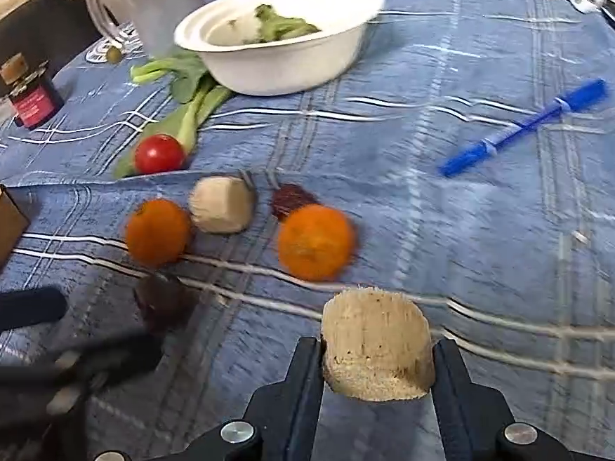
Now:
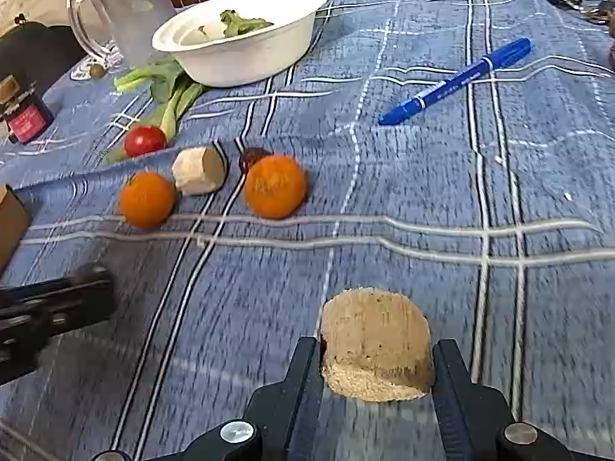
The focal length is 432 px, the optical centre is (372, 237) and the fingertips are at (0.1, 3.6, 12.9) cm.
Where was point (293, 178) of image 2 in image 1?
[341, 239]
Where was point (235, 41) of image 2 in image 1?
[270, 47]
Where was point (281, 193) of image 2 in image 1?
[325, 257]
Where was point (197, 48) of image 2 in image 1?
[226, 50]
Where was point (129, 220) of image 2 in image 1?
[135, 254]
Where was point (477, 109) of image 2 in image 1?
[552, 165]
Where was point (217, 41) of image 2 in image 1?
[250, 45]
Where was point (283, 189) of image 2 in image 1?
[327, 253]
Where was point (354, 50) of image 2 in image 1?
[407, 68]
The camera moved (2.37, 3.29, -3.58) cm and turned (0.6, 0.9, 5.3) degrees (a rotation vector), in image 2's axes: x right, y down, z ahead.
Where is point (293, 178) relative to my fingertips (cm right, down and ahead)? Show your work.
Same point in image 1: (341, 239)
Lens distortion: small
Without the rotation = (341, 239) rotated by (-0.6, -0.9, -5.3) degrees = (335, 247)
Shift in y = 247 - 178 = 69 px
Pixels from centre = 247 - 237 = 10 px
Depth = (focal length * move down - pixels from centre * move ahead) / shift = (432 * 3.29 - 10 * (-3.58)) / 69 = (1421.28 - (-35.8)) / 69 = 1457.08 / 69 = 21.1 cm
Right of the camera = (x - centre x) * depth / focal length = (293 - 372) * 21.1 / 432 = -3.9 cm
Down from the camera = (y - centre y) * depth / focal length = (178 - 237) * 21.1 / 432 = -2.9 cm
Offset = (right, down, depth) - fingertips = (-3.9, -2.9, 21.1) - (0.1, 3.6, 12.9) = (-4.0, -6.5, 8.2) cm
Would closing now pinch that exact spot? no
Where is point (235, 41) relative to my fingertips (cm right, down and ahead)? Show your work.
Same point in image 1: (270, 47)
Lens distortion: too large to triangulate
Depth: about 26.8 cm
Right of the camera: about -9.5 cm
Down from the camera: about -13.7 cm
Offset = (right, down, depth) - fingertips = (-9.5, -13.7, 26.8) - (0.1, 3.6, 12.9) = (-9.6, -17.3, 13.9) cm
Would closing now pinch that exact spot? no
